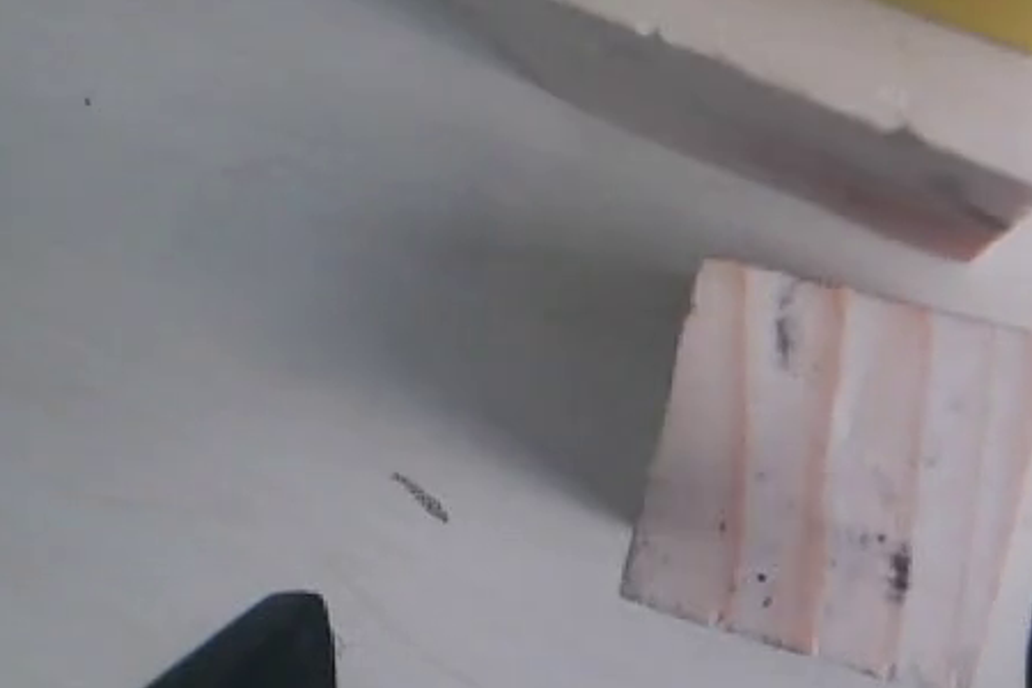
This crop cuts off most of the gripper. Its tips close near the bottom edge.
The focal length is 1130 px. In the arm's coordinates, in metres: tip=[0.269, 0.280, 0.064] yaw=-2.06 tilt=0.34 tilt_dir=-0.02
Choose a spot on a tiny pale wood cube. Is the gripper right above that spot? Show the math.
Tiny pale wood cube: at (842, 455)
Spot straight below the gripper: (717, 587)
Offset right in the image ≈ 0.017 m
Offset up in the image ≈ 0.019 m
Image right, in the arm's axes = (cos(yaw), sin(yaw)) = (cos(-2.06), sin(-2.06)) = (-0.470, -0.883)
Image up, in the arm's axes = (-sin(yaw), cos(yaw)) = (0.883, -0.470)
Move = offset right × image right + offset up × image up = 0.017 × (-0.470, -0.883) + 0.019 × (0.883, -0.470) = (0.009, -0.024) m
Goal = tip + move = (0.269, 0.280) + (0.009, -0.024) = (0.278, 0.256) m
Length of the move = √(0.009² + (-0.024)²) = 0.026 m
Lined up (within 0.02 m)? 0.026 ≥ 0.02, so no
